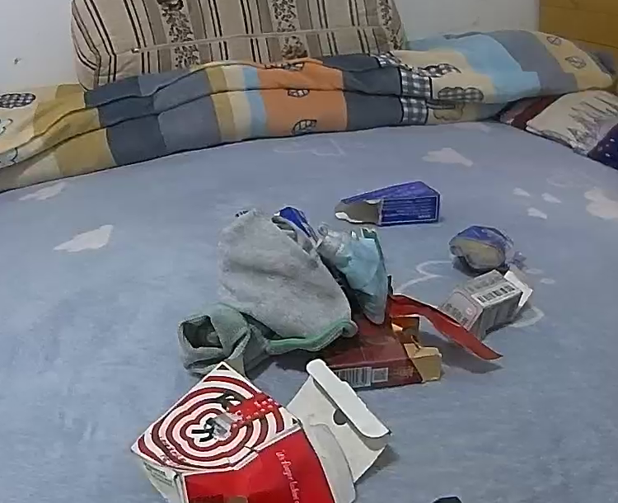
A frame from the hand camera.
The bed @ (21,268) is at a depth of 0.530 m.
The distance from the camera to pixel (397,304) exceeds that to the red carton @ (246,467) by 0.136 m.
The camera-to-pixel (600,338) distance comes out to 0.364 m.
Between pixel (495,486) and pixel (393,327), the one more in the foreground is pixel (495,486).
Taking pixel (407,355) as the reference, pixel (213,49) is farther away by 0.772 m.
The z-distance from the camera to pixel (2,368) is 0.354 m.
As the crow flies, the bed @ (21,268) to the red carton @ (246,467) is 0.445 m.
